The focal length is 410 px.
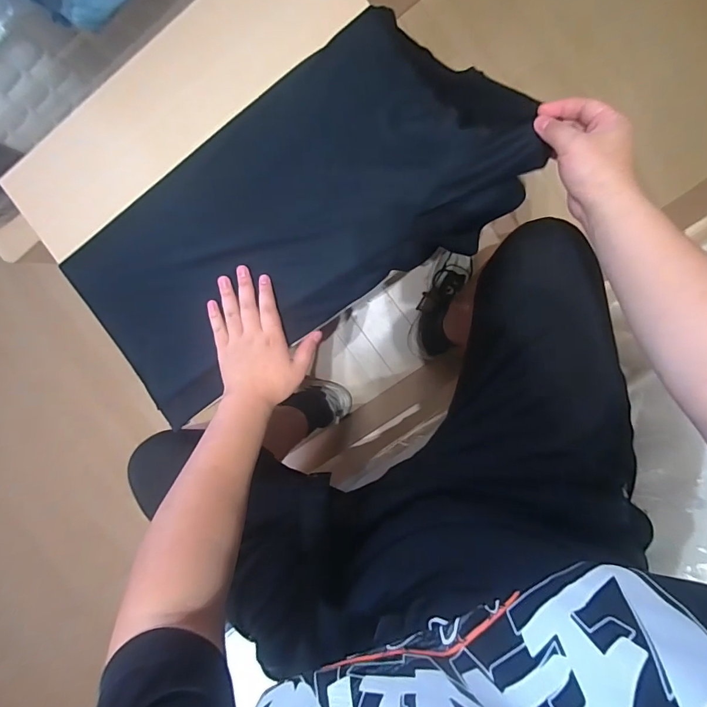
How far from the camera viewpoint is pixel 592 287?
1.492 feet

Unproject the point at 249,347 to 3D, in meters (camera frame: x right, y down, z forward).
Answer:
(-0.124, -0.008, 0.485)

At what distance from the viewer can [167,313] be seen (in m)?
0.512

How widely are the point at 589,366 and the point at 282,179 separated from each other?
0.402 meters

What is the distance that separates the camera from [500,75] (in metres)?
0.916

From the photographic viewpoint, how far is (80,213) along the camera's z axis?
0.507m

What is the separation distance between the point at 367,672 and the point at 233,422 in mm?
253

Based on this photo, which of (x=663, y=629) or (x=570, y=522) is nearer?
(x=663, y=629)

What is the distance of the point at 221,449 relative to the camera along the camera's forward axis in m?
0.418

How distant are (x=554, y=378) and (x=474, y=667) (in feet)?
0.928

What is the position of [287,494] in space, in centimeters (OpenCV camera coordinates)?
(-8.8, 18.4, 54.9)

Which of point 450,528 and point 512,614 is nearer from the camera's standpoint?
point 512,614

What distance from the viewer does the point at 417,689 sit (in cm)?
23.7

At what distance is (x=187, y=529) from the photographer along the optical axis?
1.190 ft

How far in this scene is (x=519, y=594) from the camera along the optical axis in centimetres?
27.3

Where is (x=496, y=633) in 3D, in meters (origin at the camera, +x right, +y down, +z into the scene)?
(0.087, 0.170, 0.264)

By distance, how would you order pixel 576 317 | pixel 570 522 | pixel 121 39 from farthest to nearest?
pixel 121 39 → pixel 576 317 → pixel 570 522

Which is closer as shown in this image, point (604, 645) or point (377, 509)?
point (604, 645)

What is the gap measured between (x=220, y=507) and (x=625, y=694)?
0.313 metres

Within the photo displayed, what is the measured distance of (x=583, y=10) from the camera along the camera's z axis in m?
0.913

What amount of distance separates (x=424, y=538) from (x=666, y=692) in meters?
0.244

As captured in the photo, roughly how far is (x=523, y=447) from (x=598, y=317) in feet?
0.539

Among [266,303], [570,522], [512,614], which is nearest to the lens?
[512,614]
